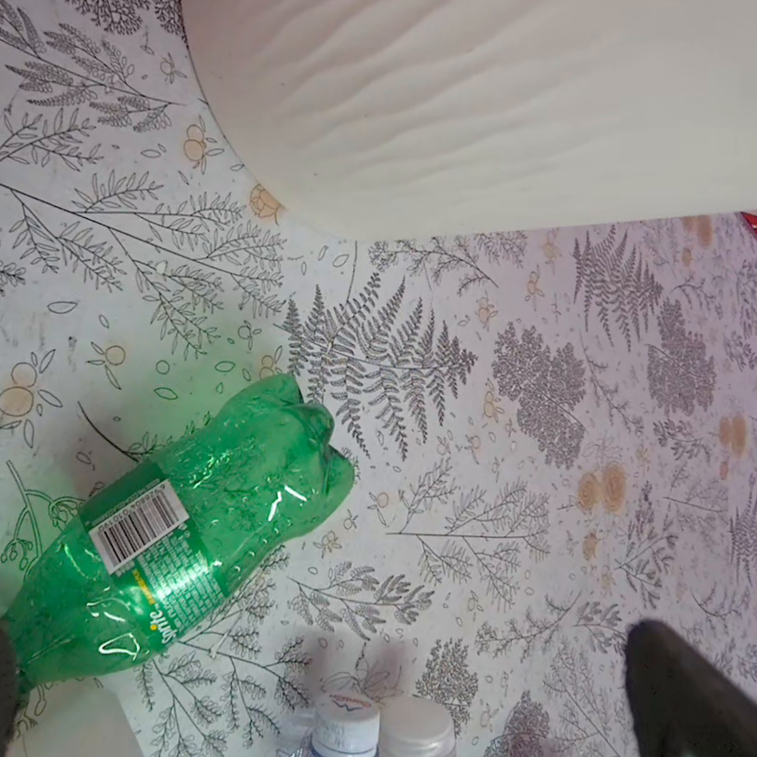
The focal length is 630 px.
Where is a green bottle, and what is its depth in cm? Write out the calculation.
Pixel: (161, 545)
Edge pixels: (120, 478), (219, 605)
Size in the image = √((219 − 120)² + (605 − 478)²) = 161 px
True size ≈ 5.8 cm
Distance = focal length × true size / size in the image = 630 × 5.8 / 161 = 22.7 cm
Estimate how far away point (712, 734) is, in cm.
7.3
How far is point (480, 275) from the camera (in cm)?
43.1
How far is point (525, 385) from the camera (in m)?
0.457
